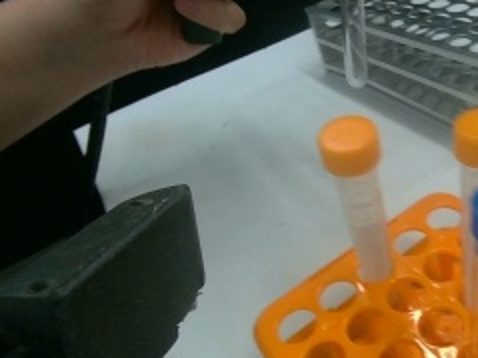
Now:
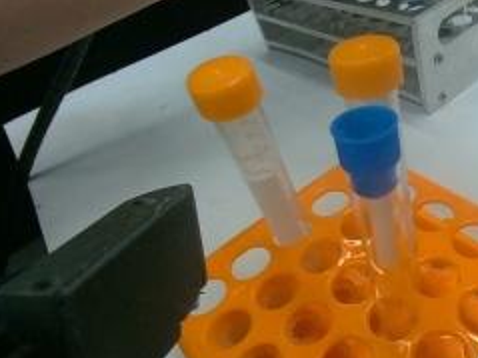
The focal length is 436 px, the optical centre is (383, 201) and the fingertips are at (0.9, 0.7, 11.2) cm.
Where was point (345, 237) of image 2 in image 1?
[429, 277]
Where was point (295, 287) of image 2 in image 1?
[381, 322]
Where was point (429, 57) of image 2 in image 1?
out of view
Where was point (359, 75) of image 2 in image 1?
out of view
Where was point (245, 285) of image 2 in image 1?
[334, 317]
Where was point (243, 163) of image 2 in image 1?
[351, 210]
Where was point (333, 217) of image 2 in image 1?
[415, 256]
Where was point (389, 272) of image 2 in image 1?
out of view
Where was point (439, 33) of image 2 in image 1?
out of view
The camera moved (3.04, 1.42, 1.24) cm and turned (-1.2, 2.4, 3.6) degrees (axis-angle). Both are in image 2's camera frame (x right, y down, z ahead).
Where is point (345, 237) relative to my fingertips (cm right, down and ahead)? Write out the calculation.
Same point in image 1: (429, 277)
Lens distortion: small
Corrected for the turn = (429, 277) rotated by (1.2, -2.4, -3.6) degrees = (415, 265)
Disparity in x = 415 − 345 = 70 px
Pixels from centre = 415 − 383 = 32 px
Depth = (focal length × move right − pixels from centre × move ahead) ÷ disparity = (436 × 3.04 − 32 × 1.24) ÷ 70 = (1325.44 − 39.68) ÷ 70 = 1285.76 ÷ 70 = 18.4 cm
Right of the camera = (x − centre x) × depth ÷ focal length = (345 − 383) × 18.4 ÷ 436 = -1.6 cm
Down from the camera = (y − centre y) × depth ÷ focal length = (237 − 201) × 18.4 ÷ 436 = 1.5 cm
Offset = (right, down, depth) − fingertips = (-1.6, 1.5, 18.4) − (0.9, 0.7, 11.2) = (-2.5, 0.8, 7.2) cm
If I closed now, would that point be between the fingertips? no
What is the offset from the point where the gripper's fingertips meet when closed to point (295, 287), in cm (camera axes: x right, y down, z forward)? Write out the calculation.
Same point in image 1: (381, 322)
Lens distortion: small
Corrected for the turn = (381, 322) rotated by (1.2, -2.4, -3.6) degrees = (370, 313)
Disparity in x = 370 − 295 = 75 px
Pixels from centre = 370 − 383 = -13 px
Depth = (focal length × move right − pixels from centre × move ahead) ÷ disparity = (436 × 3.04 − (-13) × 1.24) ÷ 75 = (1325.44 − (-16.12)) ÷ 75 = 1341.56 ÷ 75 = 17.9 cm
Right of the camera = (x − centre x) × depth ÷ focal length = (295 − 383) × 17.9 ÷ 436 = -3.6 cm
Down from the camera = (y − centre y) × depth ÷ focal length = (287 − 201) × 17.9 ÷ 436 = 3.5 cm
Offset = (right, down, depth) − fingertips = (-3.6, 3.5, 17.9) − (0.9, 0.7, 11.2) = (-4.5, 2.8, 6.7) cm
If I closed now, would that point be between the fingertips? no
